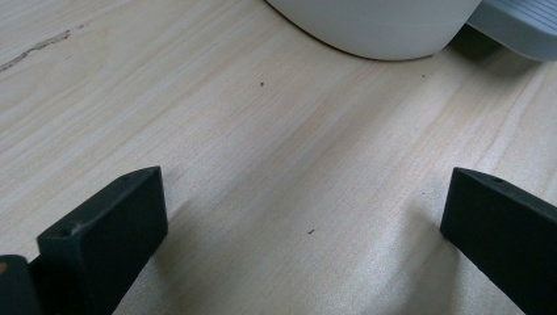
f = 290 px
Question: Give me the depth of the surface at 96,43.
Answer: 13.7 centimeters.

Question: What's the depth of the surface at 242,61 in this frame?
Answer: 13.2 centimeters.

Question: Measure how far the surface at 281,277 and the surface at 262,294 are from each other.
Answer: 0.8 centimeters.

